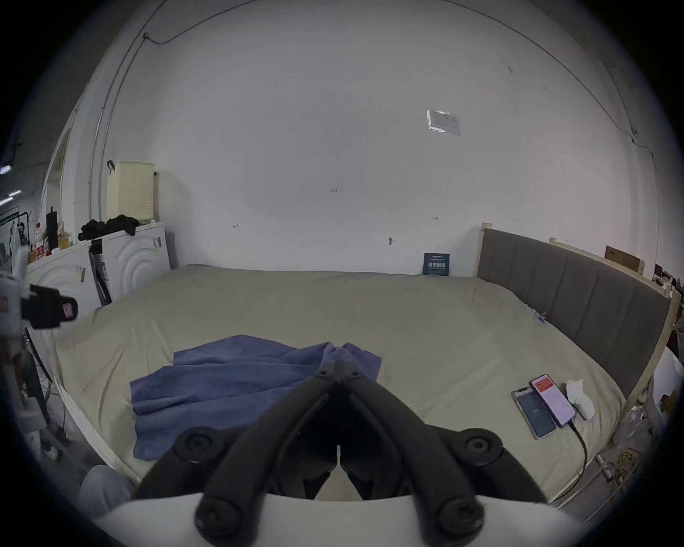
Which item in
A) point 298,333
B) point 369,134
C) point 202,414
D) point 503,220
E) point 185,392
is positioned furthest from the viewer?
point 503,220

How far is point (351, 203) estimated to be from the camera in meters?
1.096

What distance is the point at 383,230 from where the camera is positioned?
3.714 feet

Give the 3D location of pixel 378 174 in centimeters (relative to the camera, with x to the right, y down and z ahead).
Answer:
(20.4, -56.0, 103.9)

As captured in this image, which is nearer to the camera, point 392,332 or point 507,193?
point 392,332

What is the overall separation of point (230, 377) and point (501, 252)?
1.212 m

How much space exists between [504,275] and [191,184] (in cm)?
200.4

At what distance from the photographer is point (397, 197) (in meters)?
1.073

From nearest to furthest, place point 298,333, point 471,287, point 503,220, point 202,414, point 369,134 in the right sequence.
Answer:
point 202,414 < point 298,333 < point 471,287 < point 369,134 < point 503,220

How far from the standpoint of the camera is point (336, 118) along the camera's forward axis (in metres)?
0.945

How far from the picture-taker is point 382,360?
0.457 meters

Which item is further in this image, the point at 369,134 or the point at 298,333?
the point at 369,134

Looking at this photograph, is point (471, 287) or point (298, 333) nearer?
point (298, 333)

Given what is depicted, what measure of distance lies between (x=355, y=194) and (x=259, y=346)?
92.6 centimetres

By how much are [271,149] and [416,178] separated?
2.857 ft

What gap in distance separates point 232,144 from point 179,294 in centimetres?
96.5

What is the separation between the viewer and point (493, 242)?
2.962 ft

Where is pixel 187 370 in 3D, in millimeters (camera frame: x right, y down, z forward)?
(-357, 223, 342)

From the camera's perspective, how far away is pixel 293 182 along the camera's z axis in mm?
1073

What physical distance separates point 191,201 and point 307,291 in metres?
1.127

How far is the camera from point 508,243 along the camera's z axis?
0.778 m

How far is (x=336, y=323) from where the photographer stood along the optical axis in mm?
613

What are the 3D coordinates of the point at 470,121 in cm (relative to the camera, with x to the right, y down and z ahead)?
(82.1, -97.4, 87.8)
